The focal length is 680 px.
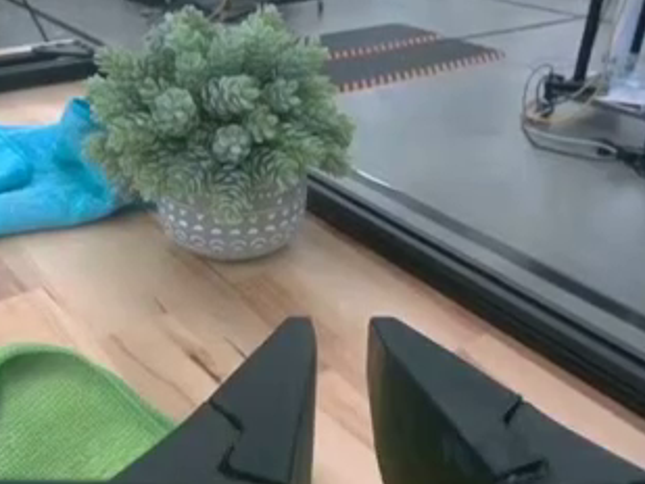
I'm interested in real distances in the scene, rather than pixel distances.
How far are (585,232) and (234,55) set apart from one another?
219.0cm

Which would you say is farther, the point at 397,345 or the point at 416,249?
the point at 416,249

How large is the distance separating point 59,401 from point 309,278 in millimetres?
164

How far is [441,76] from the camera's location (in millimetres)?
3812

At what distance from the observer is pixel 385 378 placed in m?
0.094

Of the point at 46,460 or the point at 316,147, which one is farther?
the point at 316,147

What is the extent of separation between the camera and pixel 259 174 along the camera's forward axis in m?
0.356

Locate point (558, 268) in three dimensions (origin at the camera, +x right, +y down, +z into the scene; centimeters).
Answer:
(71.4, 7.8, 212.1)

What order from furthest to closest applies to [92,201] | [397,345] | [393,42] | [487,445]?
[393,42] → [92,201] → [397,345] → [487,445]

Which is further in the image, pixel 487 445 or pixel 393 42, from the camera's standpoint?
pixel 393 42

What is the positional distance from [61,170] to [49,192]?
50 mm

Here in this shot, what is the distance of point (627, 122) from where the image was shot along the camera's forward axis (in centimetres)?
320.8

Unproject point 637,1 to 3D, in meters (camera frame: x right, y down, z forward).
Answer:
(1.489, -1.147, 3.279)

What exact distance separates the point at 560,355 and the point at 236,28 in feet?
0.787

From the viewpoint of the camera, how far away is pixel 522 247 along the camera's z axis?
2211mm

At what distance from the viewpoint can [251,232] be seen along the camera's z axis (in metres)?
0.392

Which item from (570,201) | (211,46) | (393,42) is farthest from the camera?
(393,42)

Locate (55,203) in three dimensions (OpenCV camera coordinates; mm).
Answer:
(-182, -26, 447)

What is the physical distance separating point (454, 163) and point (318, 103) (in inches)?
96.67

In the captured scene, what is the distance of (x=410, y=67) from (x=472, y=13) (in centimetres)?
149.0

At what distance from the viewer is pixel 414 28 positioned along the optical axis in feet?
15.593

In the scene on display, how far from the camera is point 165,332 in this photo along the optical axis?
35.3 centimetres

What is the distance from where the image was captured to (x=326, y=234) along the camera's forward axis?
0.456 meters
